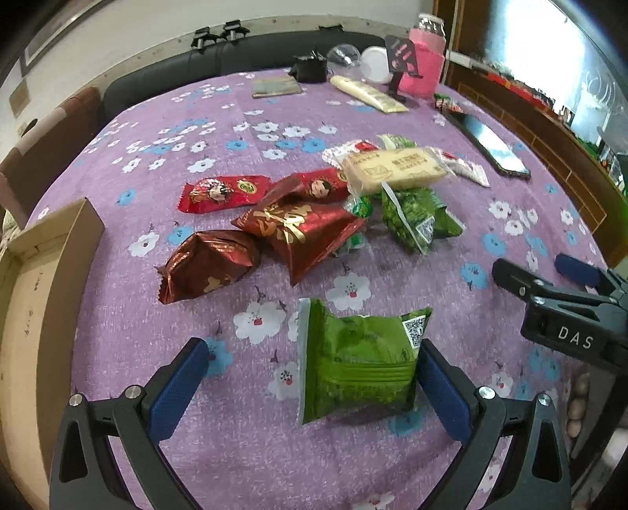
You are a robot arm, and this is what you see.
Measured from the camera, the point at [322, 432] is 9.0 centimeters away.
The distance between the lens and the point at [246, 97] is 30.8 centimeters.
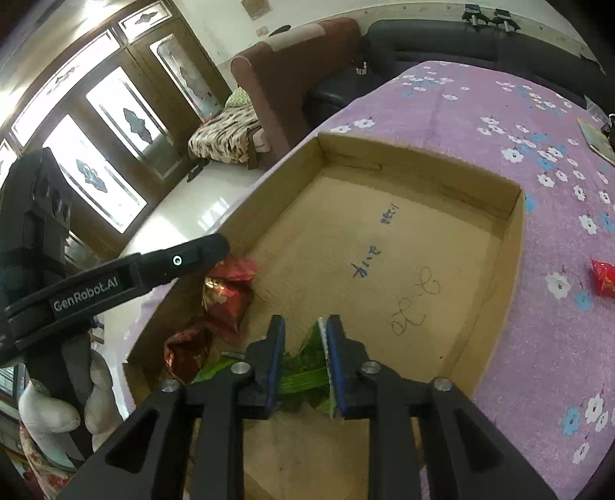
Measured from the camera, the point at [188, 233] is 178.2 centimeters away.
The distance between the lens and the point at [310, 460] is 10.7 centimeters.
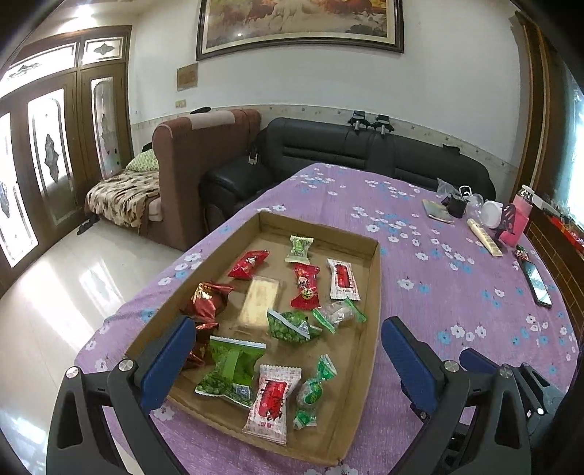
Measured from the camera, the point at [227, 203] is 131.2 centimeters away.
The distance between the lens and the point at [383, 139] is 130.4 centimeters.
